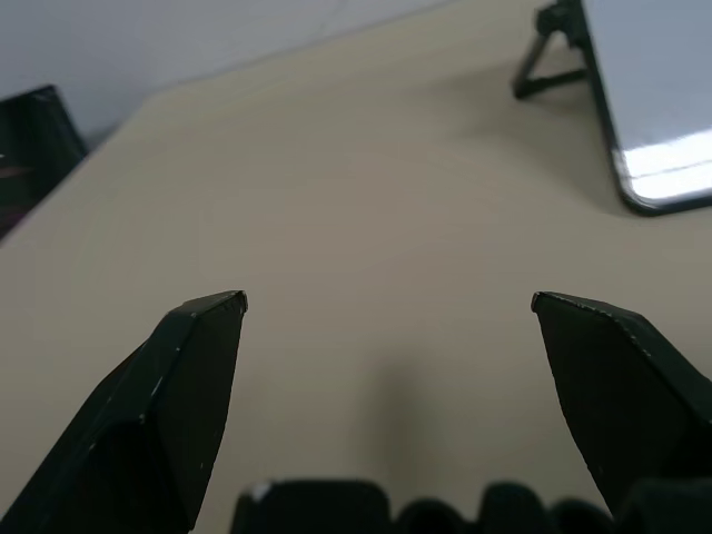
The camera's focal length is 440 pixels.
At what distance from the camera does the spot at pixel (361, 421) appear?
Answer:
0.147 m
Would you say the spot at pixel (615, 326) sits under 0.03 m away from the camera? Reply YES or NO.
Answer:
NO
